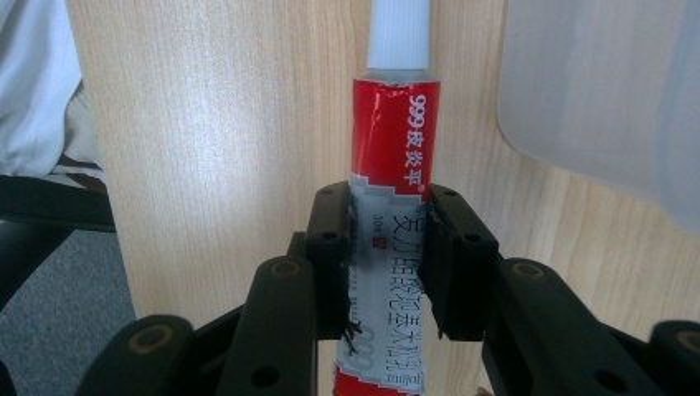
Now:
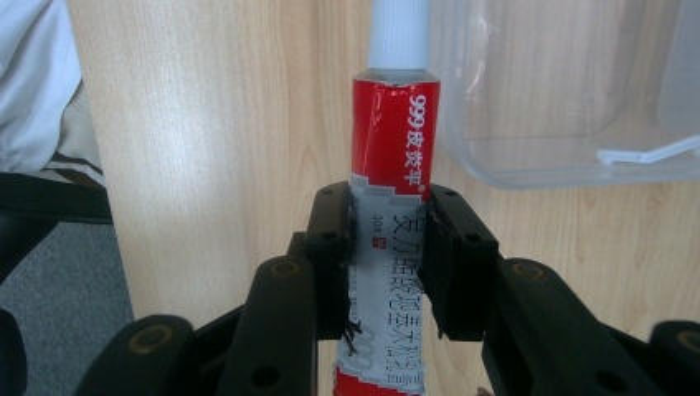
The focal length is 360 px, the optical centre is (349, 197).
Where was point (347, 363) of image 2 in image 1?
moved
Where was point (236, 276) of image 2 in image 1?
hidden
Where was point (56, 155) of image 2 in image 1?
[63, 159]
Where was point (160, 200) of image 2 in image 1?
[181, 225]
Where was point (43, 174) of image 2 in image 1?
[53, 178]
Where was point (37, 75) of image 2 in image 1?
[34, 60]
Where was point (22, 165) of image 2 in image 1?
[25, 169]
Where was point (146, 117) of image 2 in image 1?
[163, 118]
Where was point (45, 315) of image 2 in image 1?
[71, 310]
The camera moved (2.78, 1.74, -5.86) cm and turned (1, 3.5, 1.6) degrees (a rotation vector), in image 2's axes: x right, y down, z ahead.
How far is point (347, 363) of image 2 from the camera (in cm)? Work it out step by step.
In image 1: it moved, so can't triangulate
Depth by eye ≈ 10.0 cm
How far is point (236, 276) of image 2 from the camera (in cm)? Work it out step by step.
In image 1: hidden, so can't triangulate
Depth by eye ≈ 25.4 cm
